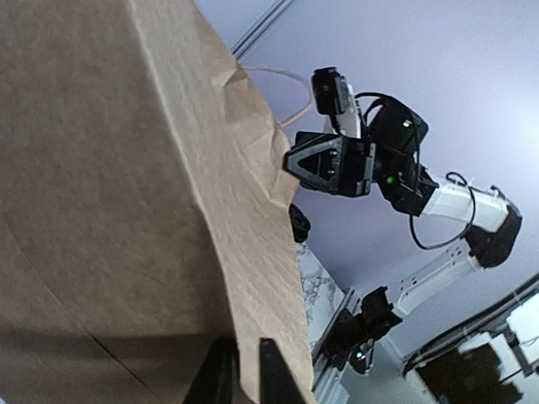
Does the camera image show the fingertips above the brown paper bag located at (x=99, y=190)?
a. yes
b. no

b.

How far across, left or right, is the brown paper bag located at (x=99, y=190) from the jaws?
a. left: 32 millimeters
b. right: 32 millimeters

a.

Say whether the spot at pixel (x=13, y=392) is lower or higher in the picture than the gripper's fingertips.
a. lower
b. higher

a.

